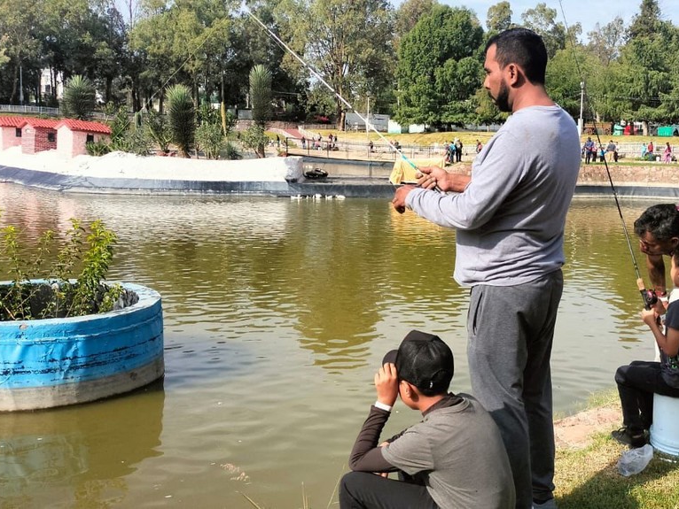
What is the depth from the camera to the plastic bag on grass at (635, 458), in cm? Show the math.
Edge pixels: (616, 466), (653, 456)
Real size across the view ≈ 20.0 cm
Size in the image = √((653 - 616)² + (466 - 456)²) = 38 px
Focal length ≈ 810 px
Depth = focal length · real size / size in the image = 810 · 20.0 / 38 = 426.3 cm
